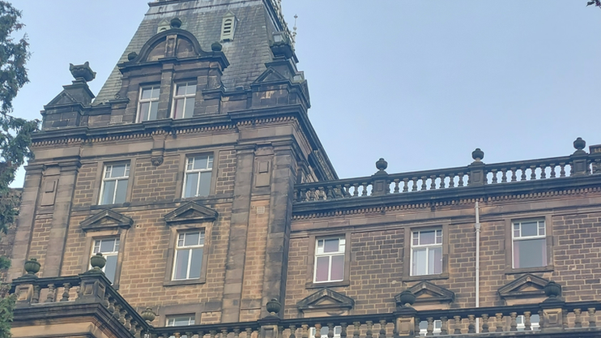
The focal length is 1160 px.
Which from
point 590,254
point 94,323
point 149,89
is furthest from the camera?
point 149,89

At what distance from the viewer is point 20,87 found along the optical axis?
30.9 meters

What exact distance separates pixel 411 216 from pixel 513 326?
27.4ft

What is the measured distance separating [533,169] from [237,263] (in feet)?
32.8

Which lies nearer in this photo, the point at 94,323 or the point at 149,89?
the point at 94,323

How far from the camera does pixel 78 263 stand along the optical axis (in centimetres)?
3856

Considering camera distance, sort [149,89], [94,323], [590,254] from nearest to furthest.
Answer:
[94,323], [590,254], [149,89]

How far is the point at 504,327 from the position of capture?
30.0m

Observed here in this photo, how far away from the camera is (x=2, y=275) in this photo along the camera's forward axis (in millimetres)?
38189

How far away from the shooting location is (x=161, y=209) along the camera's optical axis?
38953 mm

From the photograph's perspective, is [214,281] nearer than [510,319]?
No

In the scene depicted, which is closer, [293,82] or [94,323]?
[94,323]

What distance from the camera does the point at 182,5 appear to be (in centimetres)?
4765

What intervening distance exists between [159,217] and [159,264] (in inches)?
70.4

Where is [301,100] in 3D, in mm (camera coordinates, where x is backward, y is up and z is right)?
(-40408, 2378, 42)

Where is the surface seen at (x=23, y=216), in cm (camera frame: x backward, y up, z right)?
(-3981, -162, -952)

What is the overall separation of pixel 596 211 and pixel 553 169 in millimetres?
2056

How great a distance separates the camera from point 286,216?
3775 cm

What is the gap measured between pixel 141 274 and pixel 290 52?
385 inches

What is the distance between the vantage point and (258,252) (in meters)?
37.2

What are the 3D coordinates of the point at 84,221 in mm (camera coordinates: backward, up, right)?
(-39306, -1789, -7334)

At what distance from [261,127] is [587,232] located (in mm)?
11467

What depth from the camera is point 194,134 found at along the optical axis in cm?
4026
